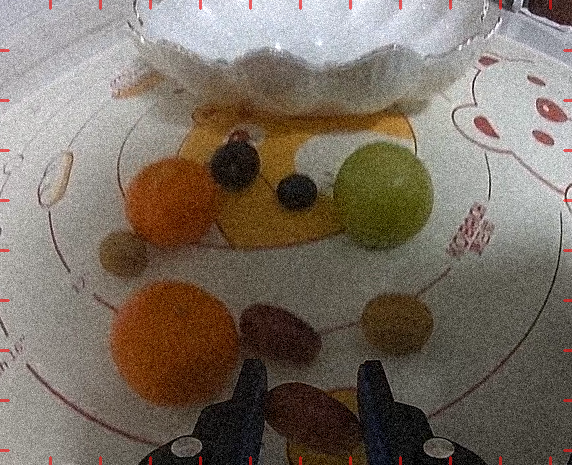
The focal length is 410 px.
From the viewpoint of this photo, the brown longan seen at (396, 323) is fifteen centimetres away.
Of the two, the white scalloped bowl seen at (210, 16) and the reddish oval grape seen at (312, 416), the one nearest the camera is the reddish oval grape.
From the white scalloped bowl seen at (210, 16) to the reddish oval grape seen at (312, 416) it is thirty-six centimetres.
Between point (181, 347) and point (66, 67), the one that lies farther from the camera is point (66, 67).
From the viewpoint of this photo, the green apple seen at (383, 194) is seventeen centimetres away.
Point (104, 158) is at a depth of twenty-six centimetres.
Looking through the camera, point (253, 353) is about sixteen centimetres away.
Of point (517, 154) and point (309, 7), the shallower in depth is point (517, 154).
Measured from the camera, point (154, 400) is thirteen centimetres away.
